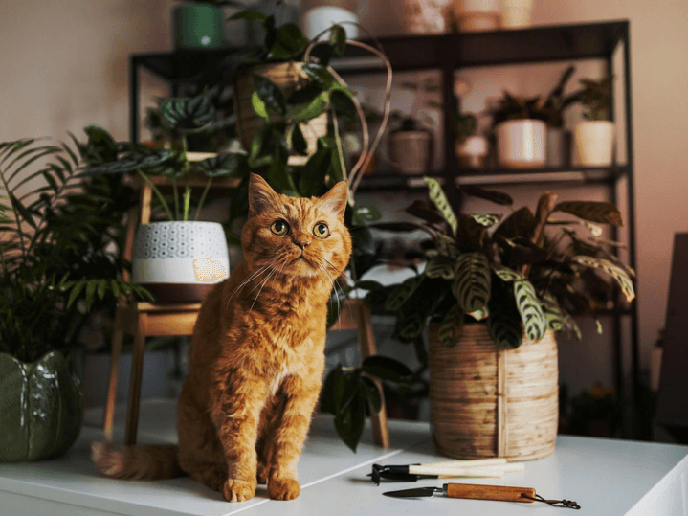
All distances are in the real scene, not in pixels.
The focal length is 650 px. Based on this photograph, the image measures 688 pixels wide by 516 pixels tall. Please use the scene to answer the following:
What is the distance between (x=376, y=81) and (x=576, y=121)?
783mm

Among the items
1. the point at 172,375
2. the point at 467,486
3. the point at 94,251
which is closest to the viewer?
the point at 467,486

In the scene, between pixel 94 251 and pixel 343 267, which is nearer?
pixel 343 267

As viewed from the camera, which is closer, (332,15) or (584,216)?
(584,216)

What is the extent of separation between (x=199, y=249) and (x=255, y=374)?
0.41 m

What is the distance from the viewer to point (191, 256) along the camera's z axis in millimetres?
1229

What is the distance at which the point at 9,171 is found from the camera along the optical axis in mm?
2719

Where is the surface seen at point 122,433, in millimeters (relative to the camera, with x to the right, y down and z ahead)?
(-484, 383, 1429)

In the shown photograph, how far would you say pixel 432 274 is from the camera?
1069 millimetres

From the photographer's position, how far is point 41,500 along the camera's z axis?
3.16ft

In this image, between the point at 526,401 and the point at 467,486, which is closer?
the point at 467,486

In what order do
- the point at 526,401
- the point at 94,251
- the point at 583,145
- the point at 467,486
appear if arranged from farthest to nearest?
1. the point at 583,145
2. the point at 94,251
3. the point at 526,401
4. the point at 467,486

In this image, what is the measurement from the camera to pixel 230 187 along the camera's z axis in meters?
1.42

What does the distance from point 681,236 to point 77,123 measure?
2.41m

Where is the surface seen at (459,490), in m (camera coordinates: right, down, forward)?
(0.16, 0.32, 0.89)

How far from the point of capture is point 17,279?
1.22m

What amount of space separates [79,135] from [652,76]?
2.30 meters

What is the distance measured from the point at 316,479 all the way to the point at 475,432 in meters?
0.28

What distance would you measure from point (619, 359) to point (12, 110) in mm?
2651

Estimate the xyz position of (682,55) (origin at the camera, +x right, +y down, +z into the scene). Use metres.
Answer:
(1.17, -0.70, 2.24)

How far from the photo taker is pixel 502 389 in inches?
42.1

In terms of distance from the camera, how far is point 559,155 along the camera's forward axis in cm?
226

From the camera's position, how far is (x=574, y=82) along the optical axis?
242 cm
